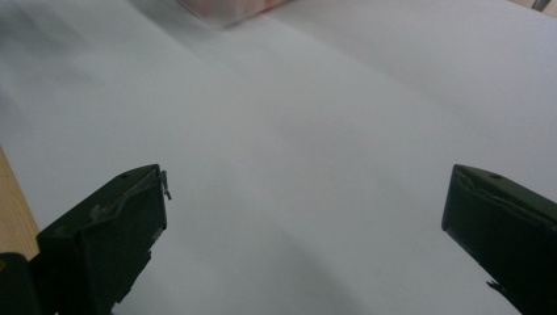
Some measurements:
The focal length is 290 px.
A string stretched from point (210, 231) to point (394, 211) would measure one hundred twelve millimetres.
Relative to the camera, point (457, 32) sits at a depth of three hundred one millimetres.
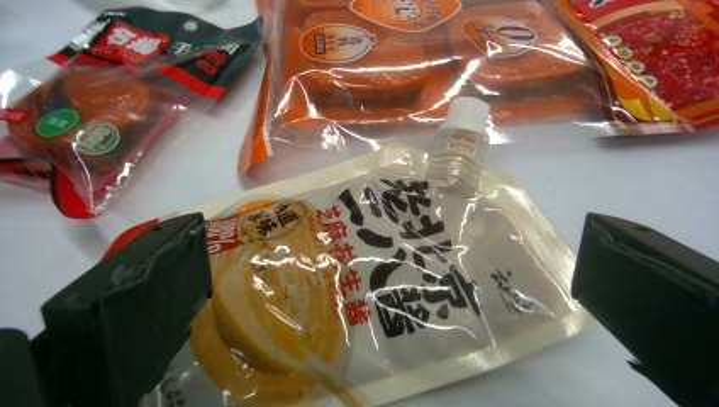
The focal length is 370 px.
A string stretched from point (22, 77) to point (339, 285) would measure two hundred forty-six millimetres.
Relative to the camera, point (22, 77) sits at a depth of two hundred twenty-three millimetres.
